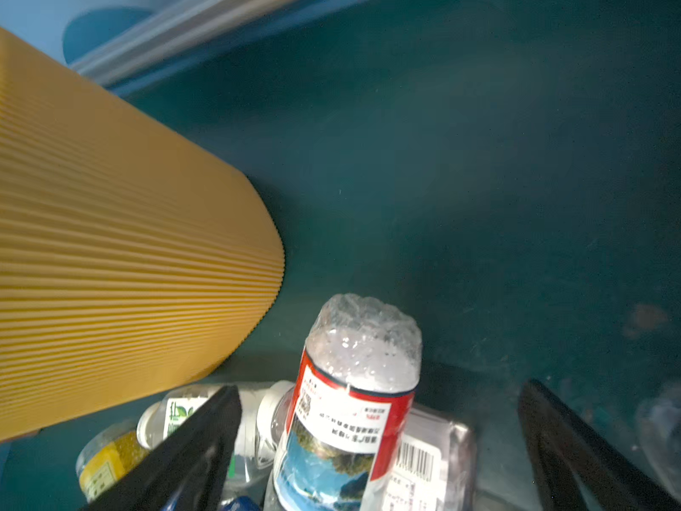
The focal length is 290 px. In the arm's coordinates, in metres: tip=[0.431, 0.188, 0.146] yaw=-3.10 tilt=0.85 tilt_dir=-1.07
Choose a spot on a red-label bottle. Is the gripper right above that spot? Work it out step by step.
Red-label bottle: pixel (353, 411)
Going straight down, the gripper lands at: (407, 376)
Offset right in the image ≈ -0.021 m
Offset up in the image ≈ -0.013 m
Image right, in the arm's axes = (cos(yaw), sin(yaw)) = (cos(-3.10), sin(-3.10)) = (-0.999, -0.042)
Image up, in the arm's axes = (-sin(yaw), cos(yaw)) = (0.042, -0.999)
Move = offset right · image right + offset up · image up = -0.021 · (-0.999, -0.042) + (-0.013) · (0.042, -0.999) = (0.020, 0.014) m
New position = tip + move = (0.431, 0.188) + (0.020, 0.014) = (0.451, 0.202) m
Distance to move = √(0.020² + 0.014²) = 0.024 m
Lined up (within 0.02 m)? 0.024 ≥ 0.02, so no
